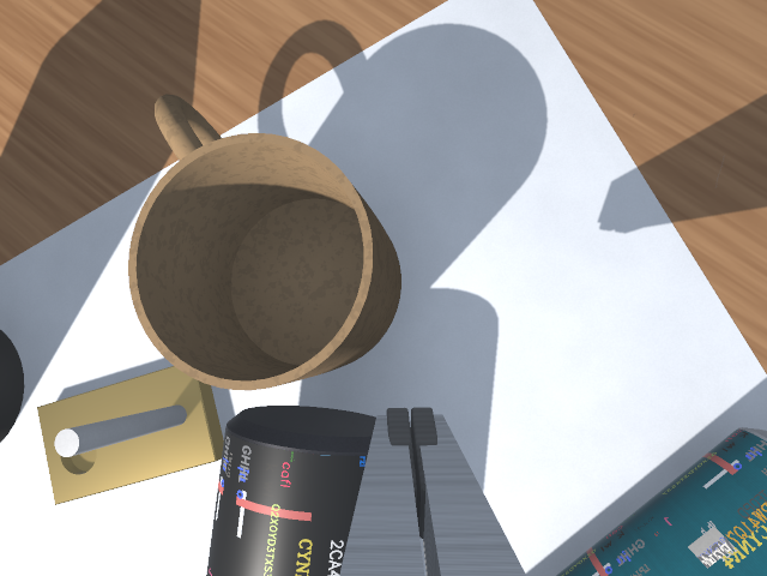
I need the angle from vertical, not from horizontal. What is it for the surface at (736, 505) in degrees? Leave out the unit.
45
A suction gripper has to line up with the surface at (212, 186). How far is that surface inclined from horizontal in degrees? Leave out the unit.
89
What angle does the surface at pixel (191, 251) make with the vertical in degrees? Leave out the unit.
1
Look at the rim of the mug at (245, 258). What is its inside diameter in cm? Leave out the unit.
7.5
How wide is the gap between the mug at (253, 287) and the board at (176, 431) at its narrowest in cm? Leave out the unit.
2.2
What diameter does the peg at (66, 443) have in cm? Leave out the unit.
0.9
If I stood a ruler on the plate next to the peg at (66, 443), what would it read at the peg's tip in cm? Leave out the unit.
6.5
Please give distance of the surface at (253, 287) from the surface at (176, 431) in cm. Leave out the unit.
7.0
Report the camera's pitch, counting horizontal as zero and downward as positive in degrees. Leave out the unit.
79
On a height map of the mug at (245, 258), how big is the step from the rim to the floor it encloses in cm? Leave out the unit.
6.6
